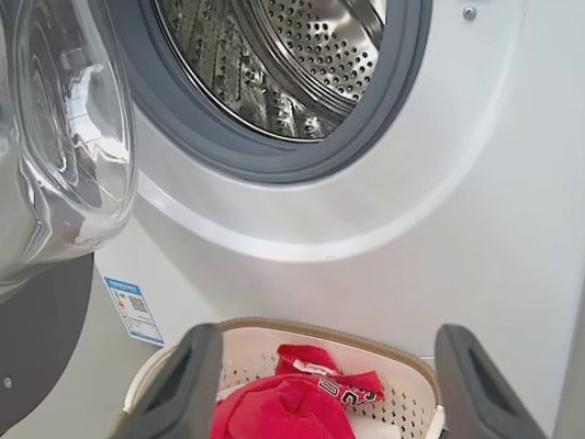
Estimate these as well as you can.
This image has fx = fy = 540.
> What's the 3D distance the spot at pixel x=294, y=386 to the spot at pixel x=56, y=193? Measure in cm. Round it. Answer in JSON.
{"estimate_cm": 28}
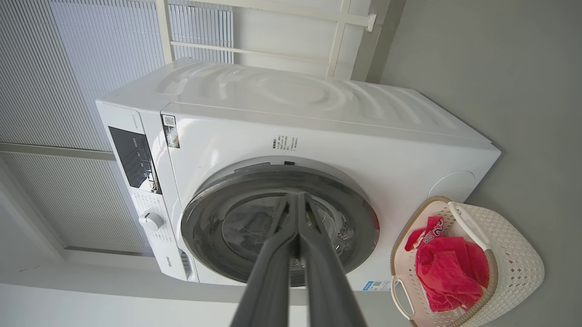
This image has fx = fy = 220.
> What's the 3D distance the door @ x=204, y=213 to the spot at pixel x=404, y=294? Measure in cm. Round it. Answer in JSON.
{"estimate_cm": 54}
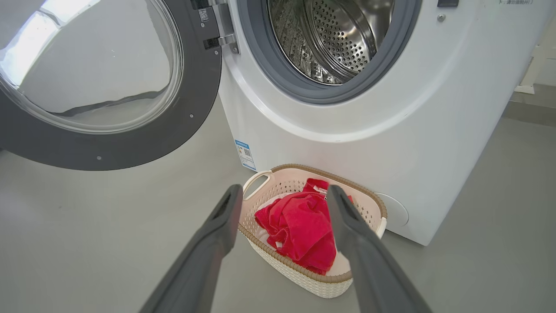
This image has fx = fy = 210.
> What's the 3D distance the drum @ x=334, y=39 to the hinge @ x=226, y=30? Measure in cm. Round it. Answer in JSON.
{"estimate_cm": 39}
